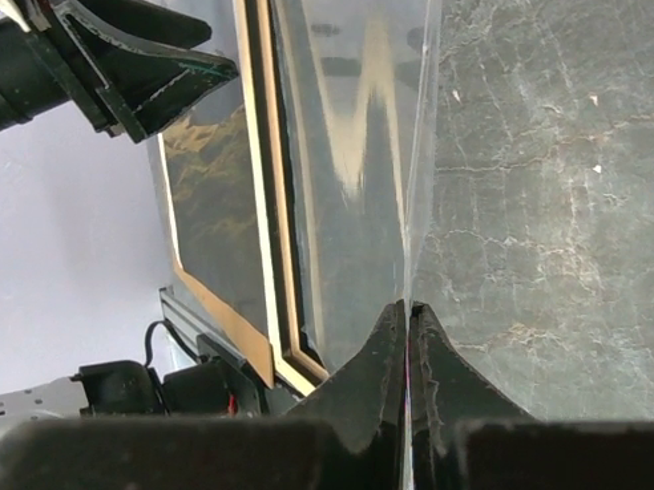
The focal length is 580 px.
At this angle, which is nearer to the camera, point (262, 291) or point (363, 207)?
point (363, 207)

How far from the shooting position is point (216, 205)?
575 mm

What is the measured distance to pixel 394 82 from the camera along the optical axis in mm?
295

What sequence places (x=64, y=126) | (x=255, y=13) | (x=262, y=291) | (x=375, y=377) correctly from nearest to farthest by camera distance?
(x=375, y=377) → (x=255, y=13) → (x=262, y=291) → (x=64, y=126)

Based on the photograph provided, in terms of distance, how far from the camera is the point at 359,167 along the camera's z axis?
338 mm

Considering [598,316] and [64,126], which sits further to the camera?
[64,126]

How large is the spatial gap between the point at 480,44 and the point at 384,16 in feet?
0.255

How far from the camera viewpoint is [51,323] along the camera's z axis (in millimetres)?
870

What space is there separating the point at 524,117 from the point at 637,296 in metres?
0.081

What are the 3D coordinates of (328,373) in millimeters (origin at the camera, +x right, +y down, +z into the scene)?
(3, 94, 425)

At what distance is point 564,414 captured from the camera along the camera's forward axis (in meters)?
0.228

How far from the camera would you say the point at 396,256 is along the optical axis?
0.318m

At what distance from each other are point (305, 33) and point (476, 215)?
18.1cm

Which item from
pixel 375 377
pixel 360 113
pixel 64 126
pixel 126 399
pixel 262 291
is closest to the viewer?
pixel 375 377

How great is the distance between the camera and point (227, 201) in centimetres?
54.2

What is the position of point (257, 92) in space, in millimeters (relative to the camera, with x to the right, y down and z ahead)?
(-49, -112, 435)

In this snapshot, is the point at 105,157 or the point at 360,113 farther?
the point at 105,157

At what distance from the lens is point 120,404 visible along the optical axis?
577 mm

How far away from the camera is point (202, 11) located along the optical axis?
511 mm

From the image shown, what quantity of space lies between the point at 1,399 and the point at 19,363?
0.351m

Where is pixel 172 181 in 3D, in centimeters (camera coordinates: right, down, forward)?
(-17.5, -7.4, 70.1)

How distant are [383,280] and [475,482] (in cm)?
30.5

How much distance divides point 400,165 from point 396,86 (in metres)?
0.040
